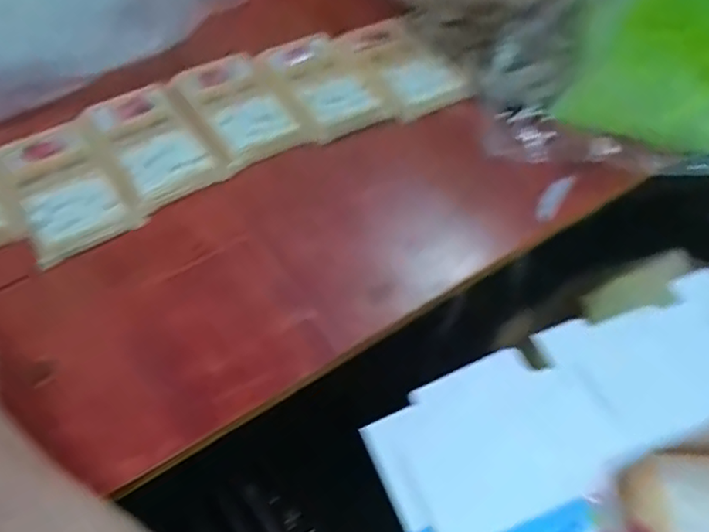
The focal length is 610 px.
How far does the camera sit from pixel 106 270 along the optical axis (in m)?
0.454

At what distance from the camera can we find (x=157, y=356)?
0.410 metres

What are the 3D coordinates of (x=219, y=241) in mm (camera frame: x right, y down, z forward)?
(-105, -19, 477)

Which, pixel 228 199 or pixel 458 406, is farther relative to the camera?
pixel 228 199

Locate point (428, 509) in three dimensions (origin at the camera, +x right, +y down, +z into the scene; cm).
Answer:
(5.2, 17.3, 43.3)

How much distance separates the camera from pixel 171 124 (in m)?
0.549

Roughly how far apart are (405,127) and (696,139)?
0.246 meters

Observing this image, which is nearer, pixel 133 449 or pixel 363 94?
pixel 133 449

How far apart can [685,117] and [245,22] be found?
1.440 feet

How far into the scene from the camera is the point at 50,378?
399 millimetres

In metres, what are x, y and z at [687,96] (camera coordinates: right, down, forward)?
(0.302, -0.154, 0.553)

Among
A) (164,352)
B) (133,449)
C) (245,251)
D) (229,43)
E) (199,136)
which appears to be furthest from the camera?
(229,43)

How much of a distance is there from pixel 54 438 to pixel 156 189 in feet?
0.690

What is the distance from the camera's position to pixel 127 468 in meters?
0.359

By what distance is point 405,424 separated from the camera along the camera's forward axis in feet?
1.423

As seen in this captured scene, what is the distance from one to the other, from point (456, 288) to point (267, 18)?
0.394 metres

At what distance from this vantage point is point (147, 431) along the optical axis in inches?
14.71

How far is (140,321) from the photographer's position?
1.409 feet

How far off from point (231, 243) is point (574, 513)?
0.306m

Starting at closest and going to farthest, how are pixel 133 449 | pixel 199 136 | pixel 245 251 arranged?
1. pixel 133 449
2. pixel 245 251
3. pixel 199 136

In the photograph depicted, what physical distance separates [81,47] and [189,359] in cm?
31.0

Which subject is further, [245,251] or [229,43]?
[229,43]

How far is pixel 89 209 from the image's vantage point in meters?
0.479
